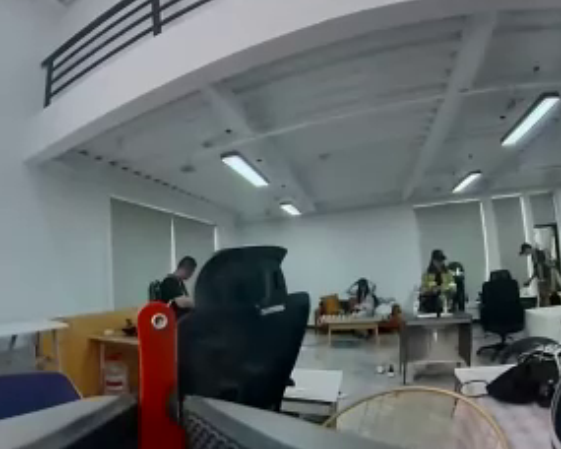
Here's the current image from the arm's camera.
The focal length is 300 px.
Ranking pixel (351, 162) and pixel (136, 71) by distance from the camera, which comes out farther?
pixel (351, 162)
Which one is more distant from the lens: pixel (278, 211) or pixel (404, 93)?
pixel (278, 211)
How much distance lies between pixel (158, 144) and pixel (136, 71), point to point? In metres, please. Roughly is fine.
1.3
